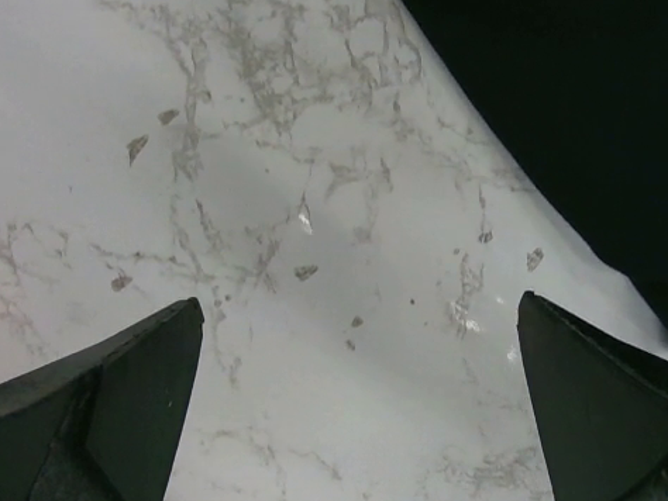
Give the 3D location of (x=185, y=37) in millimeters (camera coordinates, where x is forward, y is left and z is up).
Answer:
(232, 62, 89)

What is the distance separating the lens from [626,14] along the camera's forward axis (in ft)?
0.671

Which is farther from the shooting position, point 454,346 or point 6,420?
point 454,346

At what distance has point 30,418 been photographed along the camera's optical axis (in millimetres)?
77

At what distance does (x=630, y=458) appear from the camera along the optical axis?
0.280 ft

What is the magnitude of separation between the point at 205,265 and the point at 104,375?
0.160m

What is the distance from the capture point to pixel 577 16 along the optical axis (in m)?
0.205

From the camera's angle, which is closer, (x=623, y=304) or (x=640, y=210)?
(x=640, y=210)

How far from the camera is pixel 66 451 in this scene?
0.085 metres

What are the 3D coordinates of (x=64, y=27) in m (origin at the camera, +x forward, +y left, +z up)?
(0.233, 0.112, 0.093)

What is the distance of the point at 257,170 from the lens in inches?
9.59

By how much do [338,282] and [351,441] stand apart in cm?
8.3

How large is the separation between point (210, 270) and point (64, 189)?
0.241ft

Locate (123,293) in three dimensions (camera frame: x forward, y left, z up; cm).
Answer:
(26.0, 9.7, -2.0)

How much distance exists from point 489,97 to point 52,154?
19.0cm

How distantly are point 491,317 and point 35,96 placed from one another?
0.224 metres

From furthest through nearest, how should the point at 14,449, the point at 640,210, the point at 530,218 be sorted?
the point at 530,218 → the point at 640,210 → the point at 14,449

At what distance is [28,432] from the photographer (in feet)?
0.249

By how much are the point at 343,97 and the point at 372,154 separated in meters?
0.027

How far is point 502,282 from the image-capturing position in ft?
0.822

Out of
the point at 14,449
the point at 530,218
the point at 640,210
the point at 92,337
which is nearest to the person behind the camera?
the point at 14,449

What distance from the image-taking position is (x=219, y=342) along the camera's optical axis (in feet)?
0.867

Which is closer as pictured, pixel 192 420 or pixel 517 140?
pixel 517 140
